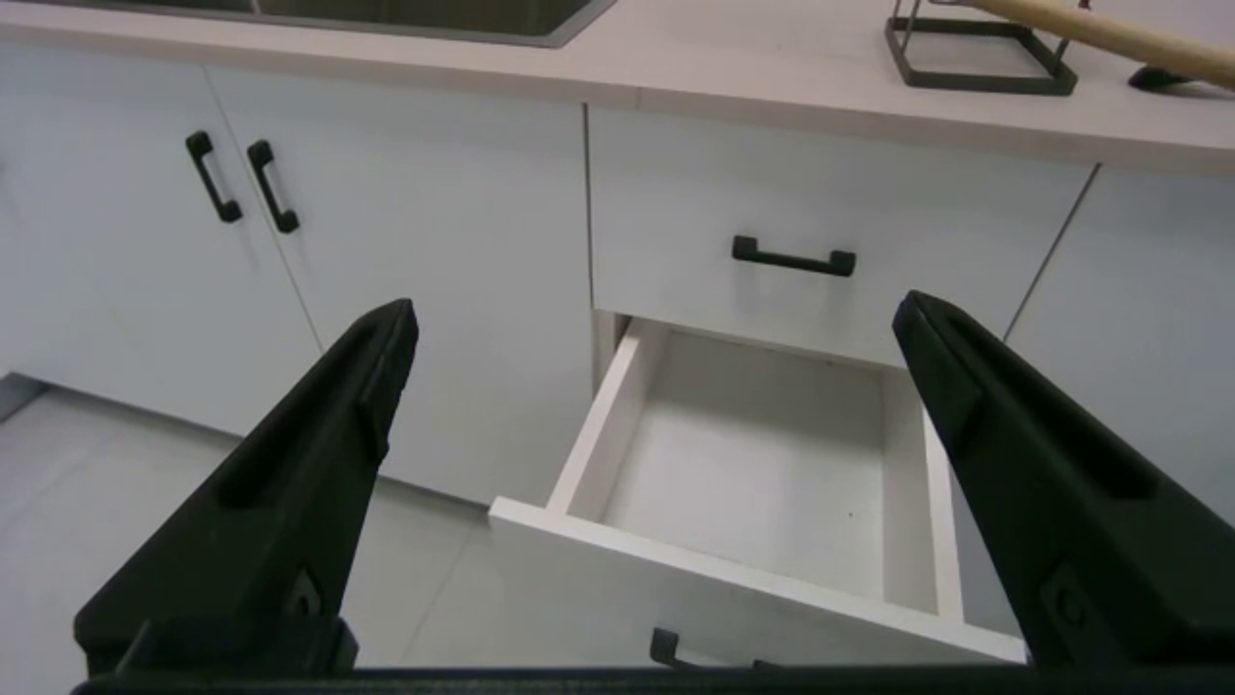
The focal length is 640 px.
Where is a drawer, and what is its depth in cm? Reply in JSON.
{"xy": [946, 219], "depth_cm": 49.5}
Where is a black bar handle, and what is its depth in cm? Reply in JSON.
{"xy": [838, 267], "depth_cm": 52.5}
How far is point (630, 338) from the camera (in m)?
0.673
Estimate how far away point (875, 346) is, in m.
0.587
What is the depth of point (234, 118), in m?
0.627
